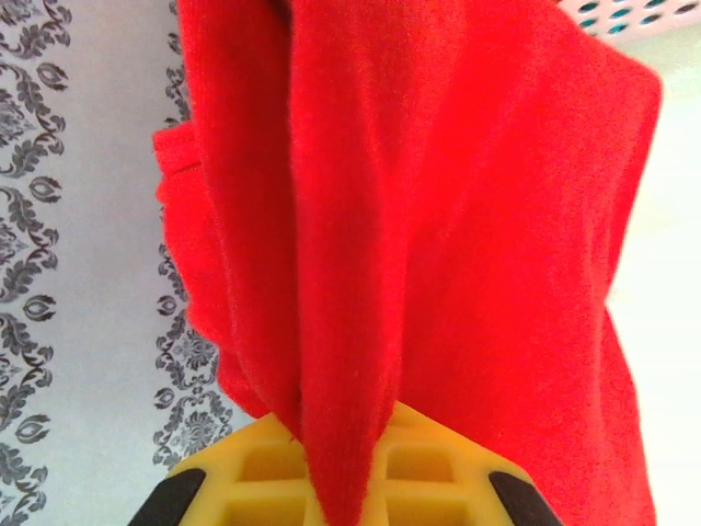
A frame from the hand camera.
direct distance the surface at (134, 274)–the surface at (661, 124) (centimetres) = 31.4
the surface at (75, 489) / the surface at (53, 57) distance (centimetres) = 22.3
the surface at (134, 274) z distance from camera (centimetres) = 25.6
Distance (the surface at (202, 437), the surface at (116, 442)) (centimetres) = 6.5
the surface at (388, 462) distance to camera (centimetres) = 7.3
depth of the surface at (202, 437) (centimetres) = 29.5
